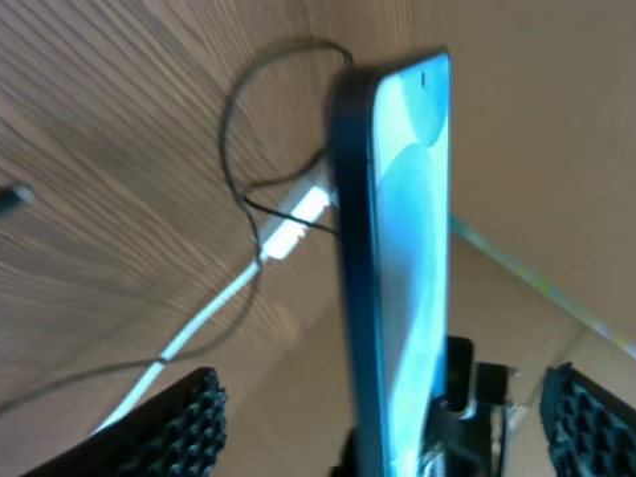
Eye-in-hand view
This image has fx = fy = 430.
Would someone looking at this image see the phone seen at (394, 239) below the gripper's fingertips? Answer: No.
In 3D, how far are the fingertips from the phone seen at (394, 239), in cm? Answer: About 3.6 centimeters.
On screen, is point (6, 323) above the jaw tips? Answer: Yes.
